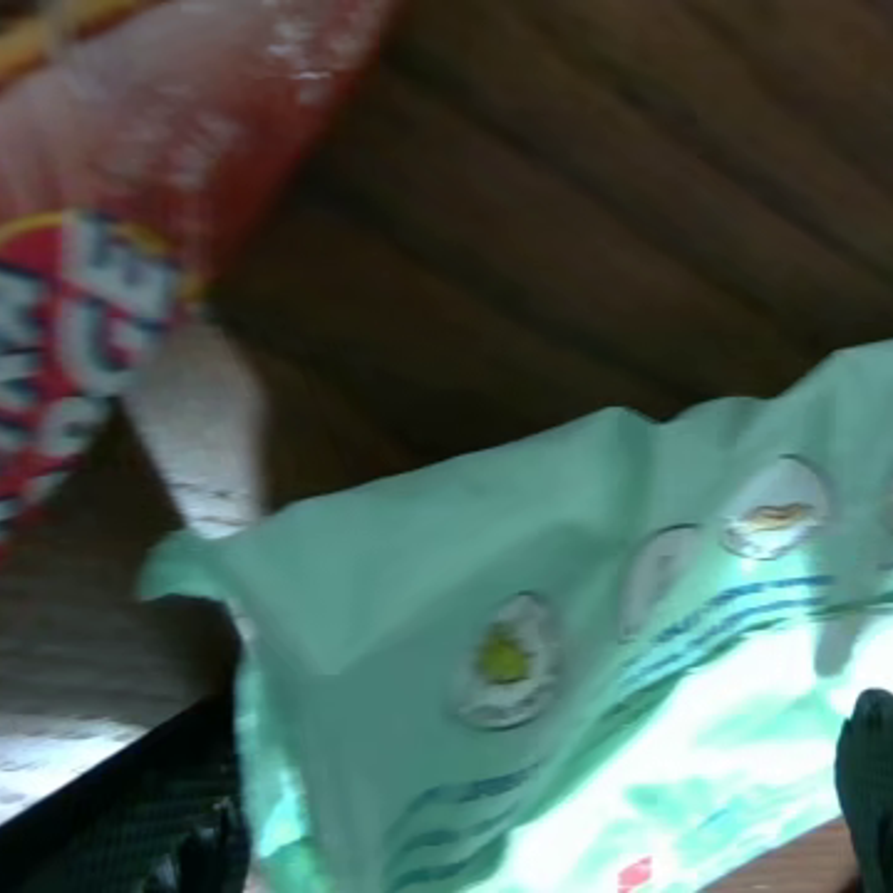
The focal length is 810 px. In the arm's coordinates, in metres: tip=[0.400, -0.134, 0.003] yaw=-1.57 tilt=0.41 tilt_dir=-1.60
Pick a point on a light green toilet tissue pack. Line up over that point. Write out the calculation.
Light green toilet tissue pack: pixel (574, 628)
Going straight down, the gripper lands at: (491, 653)
Gap right in the image ≈ 0.002 m
Gap up in the image ≈ 0.019 m
Image right, in the arm's axes = (cos(yaw), sin(yaw)) = (cos(-1.57), sin(-1.57)) = (0.001, -1.000)
Image up, in the arm's axes = (-sin(yaw), cos(yaw)) = (1.000, 0.001)
Move = gap right × image right + gap up × image up = 0.002 × (0.001, -1.000) + 0.019 × (1.000, 0.001) = (0.019, -0.002) m
Goal = tip + move = (0.400, -0.134) + (0.019, -0.002) = (0.419, -0.136) m
Distance to move = √(0.019² + (-0.002)²) = 0.019 m
Lined up to begin with (within 0.02 m)? 0.019 < 0.02, so yes
